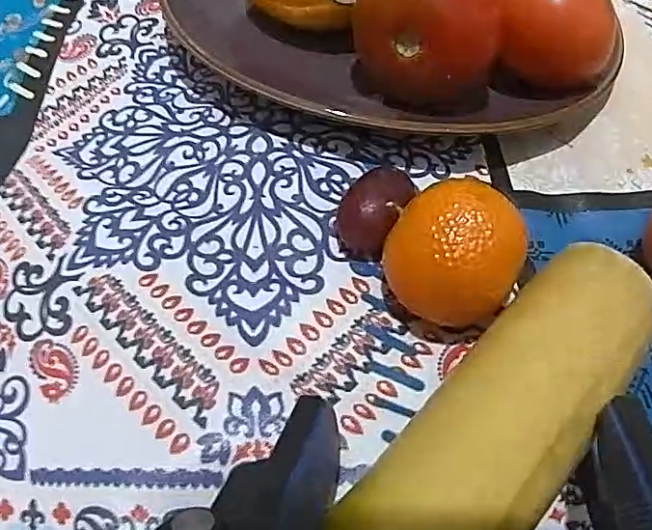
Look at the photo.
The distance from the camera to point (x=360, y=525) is 99 millimeters.
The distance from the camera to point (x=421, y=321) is 154 millimeters.
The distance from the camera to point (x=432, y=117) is 184 millimeters.
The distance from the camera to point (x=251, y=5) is 217 millimeters.
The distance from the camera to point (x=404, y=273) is 139 millimeters.
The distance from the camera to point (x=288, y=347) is 147 millimeters.
